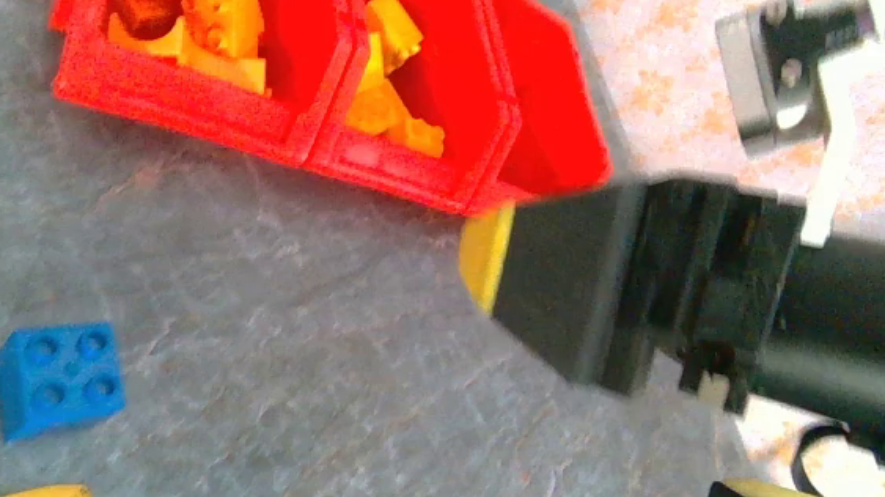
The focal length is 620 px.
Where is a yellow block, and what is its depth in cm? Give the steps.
Pixel: (425, 137)
Endpoints: (394, 125), (442, 145)
Span in pixels = √((442 - 394)² + (145 - 125)²) = 52 px
True span ≈ 3.5 cm
Depth = focal length × true span / span in pixels = 620 × 3.5 / 52 = 41.7 cm
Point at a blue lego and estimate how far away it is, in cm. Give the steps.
Pixel: (55, 373)
Endpoints: (50, 328), (66, 426)
Span in pixels = √((66 - 50)² + (426 - 328)²) = 99 px
True span ≈ 3.3 cm
Depth = focal length × true span / span in pixels = 620 × 3.3 / 99 = 20.7 cm
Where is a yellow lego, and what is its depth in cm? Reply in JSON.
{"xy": [390, 22], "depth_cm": 41.4}
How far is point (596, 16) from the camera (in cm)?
78.4
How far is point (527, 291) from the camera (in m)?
0.18
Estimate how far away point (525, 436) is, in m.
0.41
